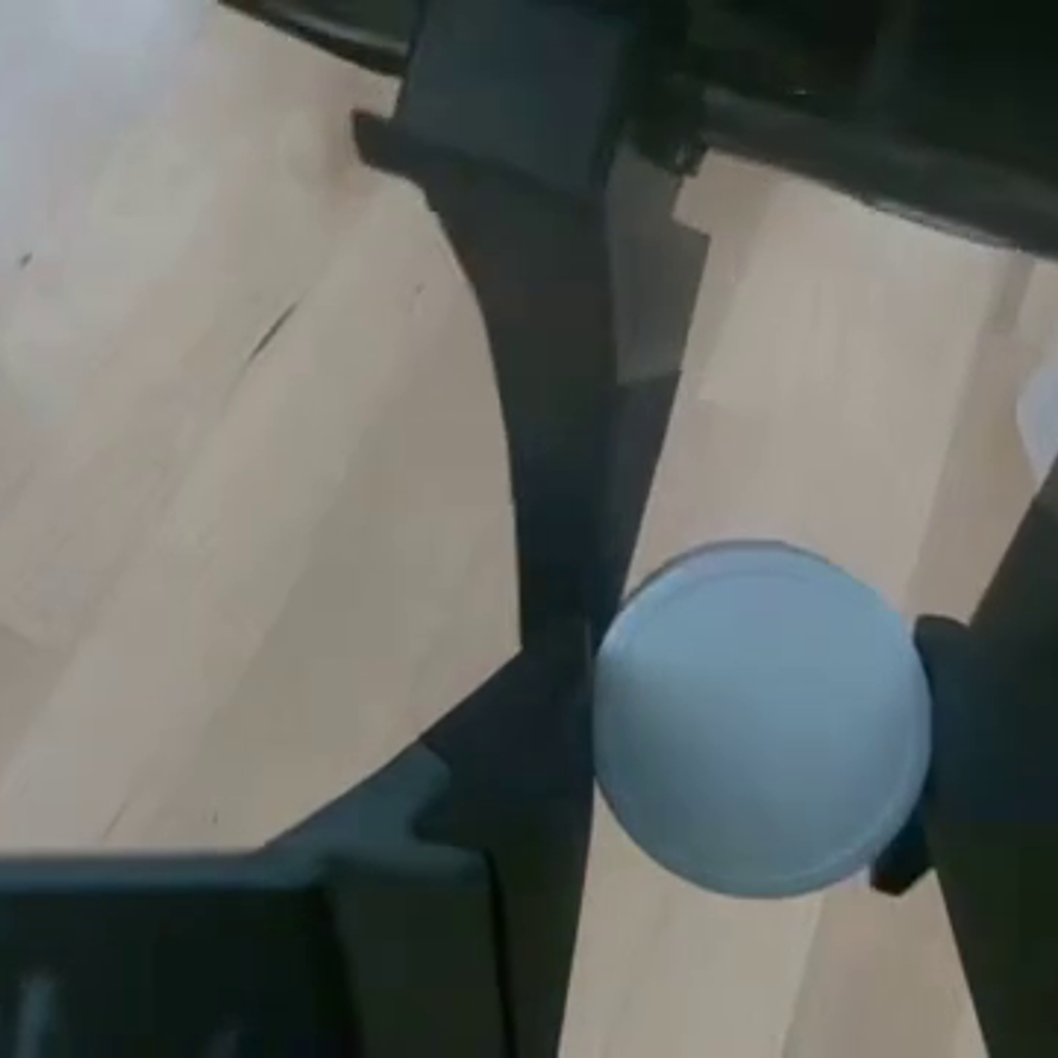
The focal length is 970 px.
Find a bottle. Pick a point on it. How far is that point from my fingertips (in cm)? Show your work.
Where the fingertips would meet: at (732, 699), depth ≈ 10.9 cm
Bottle: at (762, 721), depth ≈ 10.6 cm
Ahead = object depth − fingertip depth = 10.6 − 10.9 = -0.3 cm
Right of the fingertips ≈ 0.3 cm
Down from the fingertips ≈ 0.2 cm
Total distance = √(ahead² + right² + down²) = √((-0.3)² + 0.3² + 0.2²) = 0.5 cm
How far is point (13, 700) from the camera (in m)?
0.278
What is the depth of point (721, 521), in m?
0.333
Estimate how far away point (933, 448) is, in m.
0.357
